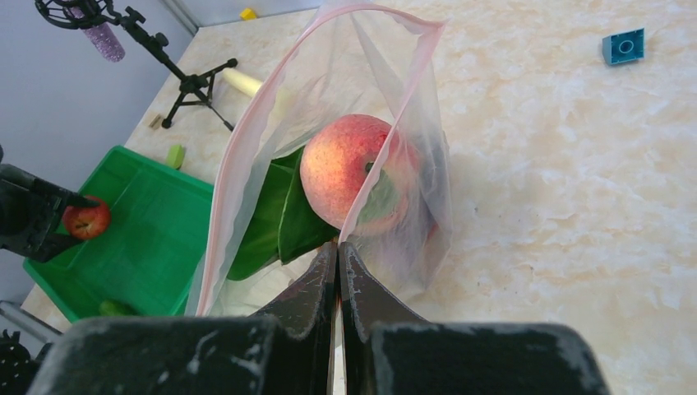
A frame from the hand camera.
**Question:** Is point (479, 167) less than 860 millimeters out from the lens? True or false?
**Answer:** true

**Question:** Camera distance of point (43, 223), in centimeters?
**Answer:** ~47.0 centimeters

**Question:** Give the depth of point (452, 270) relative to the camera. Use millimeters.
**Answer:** ~374 millimeters

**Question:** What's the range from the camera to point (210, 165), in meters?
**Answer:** ~0.606 meters

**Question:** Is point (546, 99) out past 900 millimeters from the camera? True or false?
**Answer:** false

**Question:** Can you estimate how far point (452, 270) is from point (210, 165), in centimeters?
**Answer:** ~43.7 centimeters

